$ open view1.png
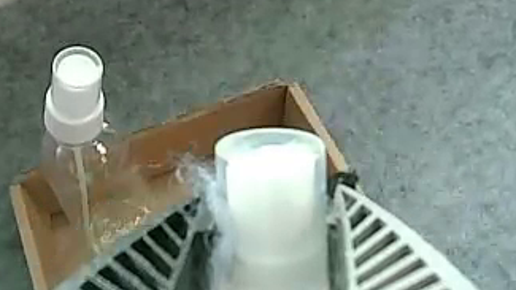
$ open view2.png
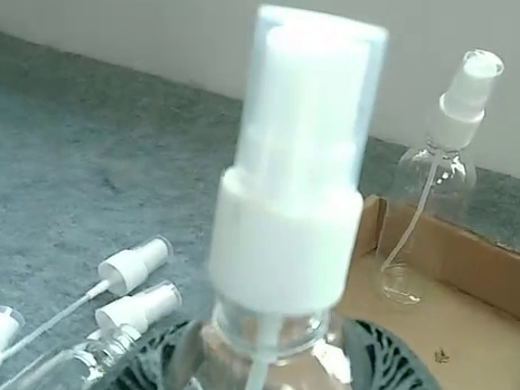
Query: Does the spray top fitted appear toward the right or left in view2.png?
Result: right
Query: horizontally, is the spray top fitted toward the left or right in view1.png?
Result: left
